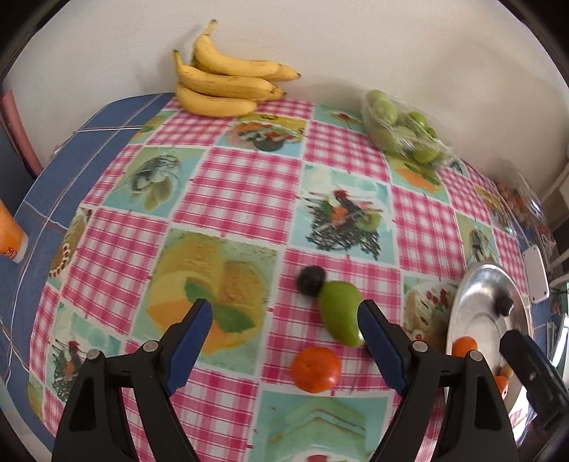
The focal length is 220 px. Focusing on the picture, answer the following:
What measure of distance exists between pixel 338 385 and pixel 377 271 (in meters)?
0.115

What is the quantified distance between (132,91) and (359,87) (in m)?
0.543

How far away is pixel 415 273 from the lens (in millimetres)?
207

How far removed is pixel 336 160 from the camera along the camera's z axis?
0.272 m

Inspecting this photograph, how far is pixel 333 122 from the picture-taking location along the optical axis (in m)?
0.332

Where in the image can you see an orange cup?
[9, 235]

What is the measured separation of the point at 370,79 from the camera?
0.301m

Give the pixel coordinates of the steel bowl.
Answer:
(484, 313)

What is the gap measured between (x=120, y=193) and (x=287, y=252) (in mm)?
226

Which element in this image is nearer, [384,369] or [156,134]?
[384,369]

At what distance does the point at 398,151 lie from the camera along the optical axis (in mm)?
290

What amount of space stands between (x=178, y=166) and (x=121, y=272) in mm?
148

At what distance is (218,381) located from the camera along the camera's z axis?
14.3 cm

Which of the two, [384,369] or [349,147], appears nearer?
[384,369]

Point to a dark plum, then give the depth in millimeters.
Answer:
(311, 281), 172 millimeters

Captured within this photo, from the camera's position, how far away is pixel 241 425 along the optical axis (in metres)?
0.126

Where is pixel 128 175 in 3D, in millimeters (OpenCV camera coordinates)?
(-213, -95, 233)

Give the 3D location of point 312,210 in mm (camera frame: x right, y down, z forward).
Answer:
(31, -36, 230)

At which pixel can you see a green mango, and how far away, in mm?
[340,322], 149 mm

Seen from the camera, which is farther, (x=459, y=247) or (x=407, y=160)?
(x=407, y=160)

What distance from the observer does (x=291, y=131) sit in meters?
0.299
